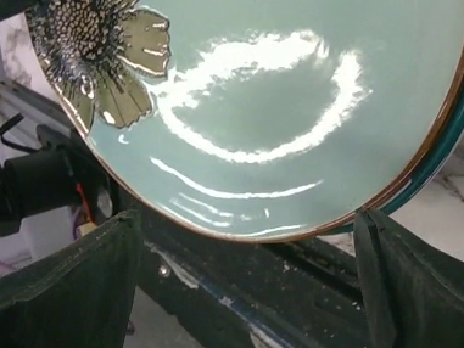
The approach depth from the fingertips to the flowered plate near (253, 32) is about 73 millimetres.
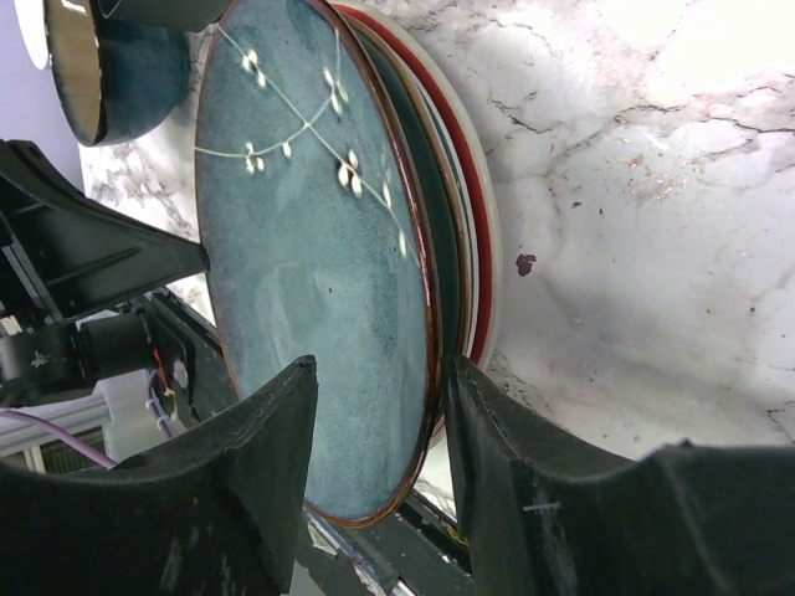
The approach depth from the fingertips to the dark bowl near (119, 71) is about 223 millimetres.
